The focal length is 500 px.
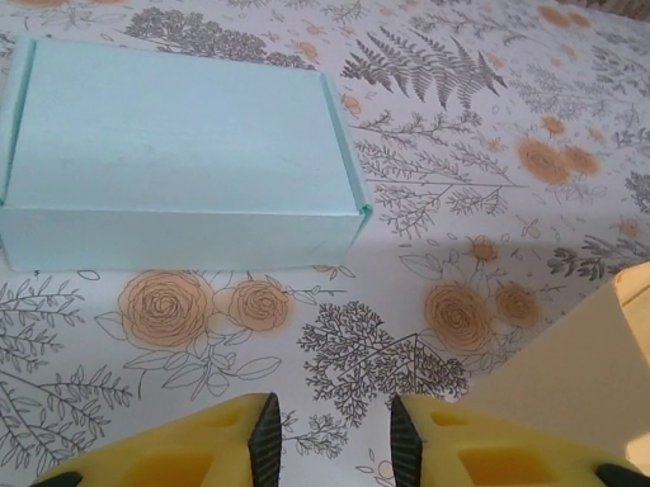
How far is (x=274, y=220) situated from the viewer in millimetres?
215

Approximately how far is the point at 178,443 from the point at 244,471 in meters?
0.01

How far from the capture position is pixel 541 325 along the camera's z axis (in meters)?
0.28

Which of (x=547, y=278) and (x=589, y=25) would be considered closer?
(x=547, y=278)

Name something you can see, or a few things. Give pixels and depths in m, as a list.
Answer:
- orange box (617, 363): 0.124 m
- closed pale teal box (174, 159): 0.211 m

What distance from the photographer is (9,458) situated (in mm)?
171

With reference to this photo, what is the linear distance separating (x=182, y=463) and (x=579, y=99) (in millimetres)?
479

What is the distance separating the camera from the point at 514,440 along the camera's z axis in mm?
70

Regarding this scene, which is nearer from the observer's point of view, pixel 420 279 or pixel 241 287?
pixel 241 287

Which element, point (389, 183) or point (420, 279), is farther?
point (389, 183)

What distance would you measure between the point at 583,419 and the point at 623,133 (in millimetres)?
393

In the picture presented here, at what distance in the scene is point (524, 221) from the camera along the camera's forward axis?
32.4 centimetres

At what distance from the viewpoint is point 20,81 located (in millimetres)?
209

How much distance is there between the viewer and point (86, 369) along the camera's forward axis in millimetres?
194

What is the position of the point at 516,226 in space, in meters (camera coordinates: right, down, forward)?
(0.124, -0.011, 0.319)

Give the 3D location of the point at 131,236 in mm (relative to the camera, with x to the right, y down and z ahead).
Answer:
(-80, -3, 206)

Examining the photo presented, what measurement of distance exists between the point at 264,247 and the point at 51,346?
9.5cm

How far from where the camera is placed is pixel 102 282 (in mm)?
216
